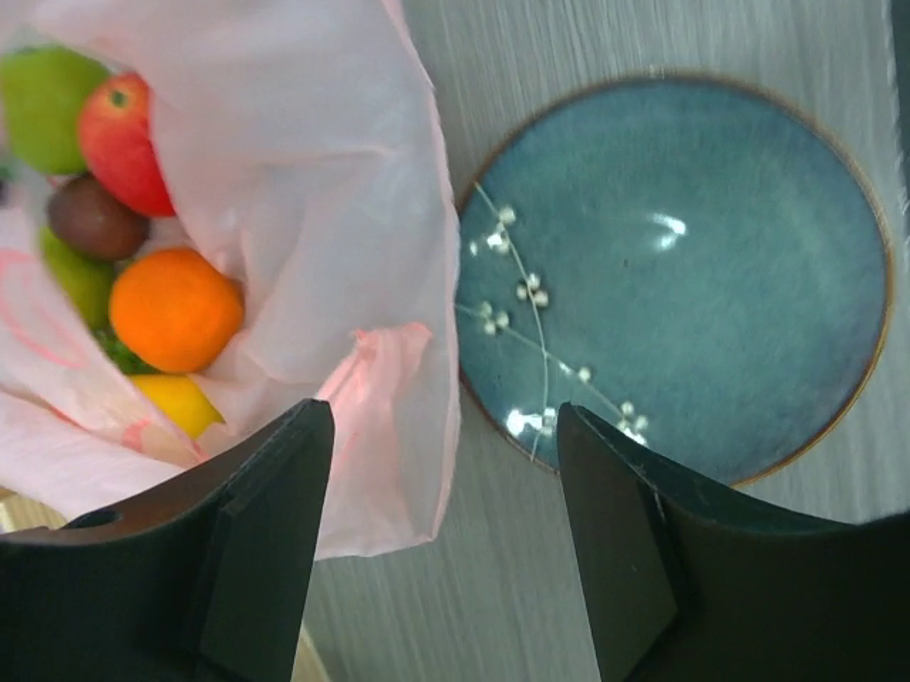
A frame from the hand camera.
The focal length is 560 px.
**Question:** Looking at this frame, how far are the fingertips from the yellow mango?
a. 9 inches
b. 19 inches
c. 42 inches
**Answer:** a.

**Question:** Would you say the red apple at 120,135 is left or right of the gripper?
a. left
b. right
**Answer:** a.

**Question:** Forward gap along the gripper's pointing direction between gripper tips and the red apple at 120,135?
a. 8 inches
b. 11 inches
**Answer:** a.

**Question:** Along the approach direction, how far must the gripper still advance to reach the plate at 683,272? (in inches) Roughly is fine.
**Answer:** 5 inches.

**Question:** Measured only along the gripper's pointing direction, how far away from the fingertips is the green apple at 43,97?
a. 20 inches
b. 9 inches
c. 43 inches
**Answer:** b.

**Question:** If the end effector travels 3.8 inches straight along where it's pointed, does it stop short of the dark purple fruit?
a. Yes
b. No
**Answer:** a.

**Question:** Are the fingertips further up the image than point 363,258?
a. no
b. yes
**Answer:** a.

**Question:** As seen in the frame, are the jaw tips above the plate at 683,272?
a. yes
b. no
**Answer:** b.

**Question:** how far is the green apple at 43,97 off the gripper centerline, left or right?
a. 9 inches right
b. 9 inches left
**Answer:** b.

